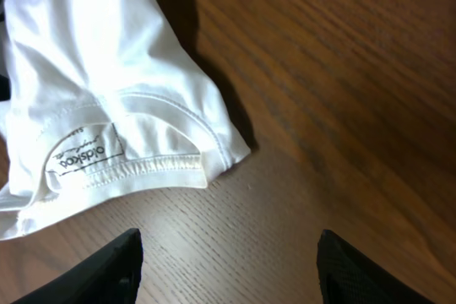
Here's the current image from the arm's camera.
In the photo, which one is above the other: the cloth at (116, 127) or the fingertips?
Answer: The cloth at (116, 127) appears above the fingertips in the photo.
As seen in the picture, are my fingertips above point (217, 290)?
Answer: Yes.
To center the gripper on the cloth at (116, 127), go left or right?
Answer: Measured against the claw, the cloth at (116, 127) lies left.
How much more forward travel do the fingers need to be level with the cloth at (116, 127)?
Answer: Only counting the approach direction, the cloth at (116, 127) is forward of the fingertip plane by 10.5 centimeters.
